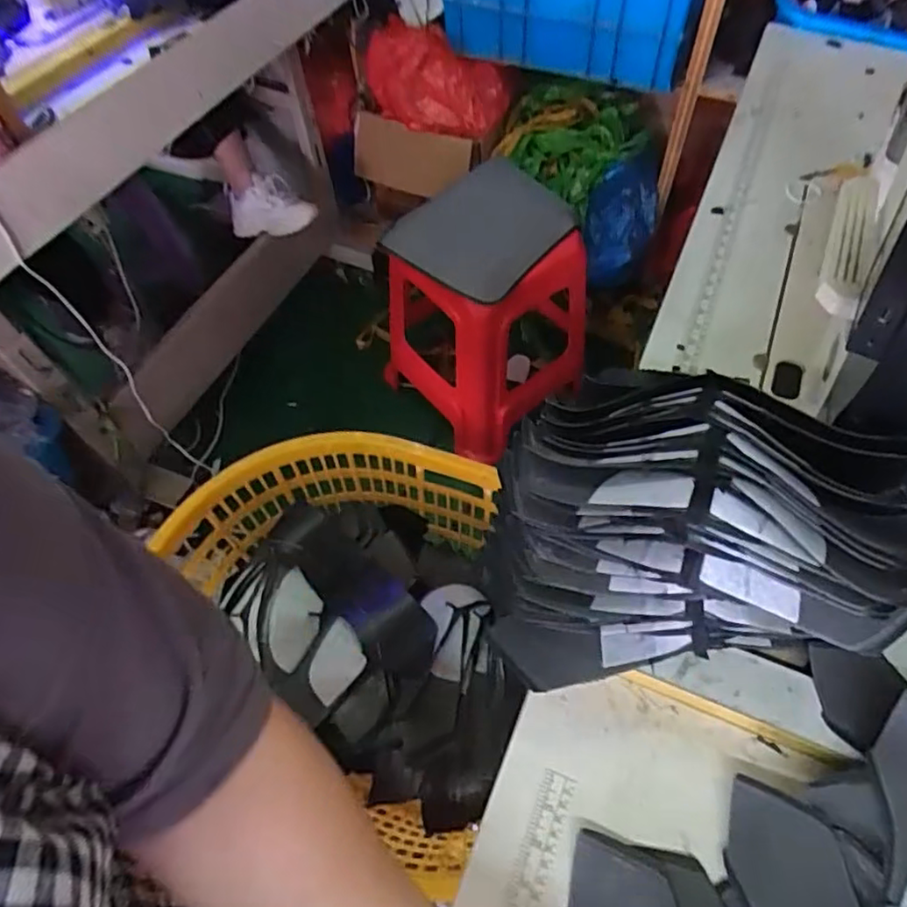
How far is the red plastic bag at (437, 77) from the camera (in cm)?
161.9
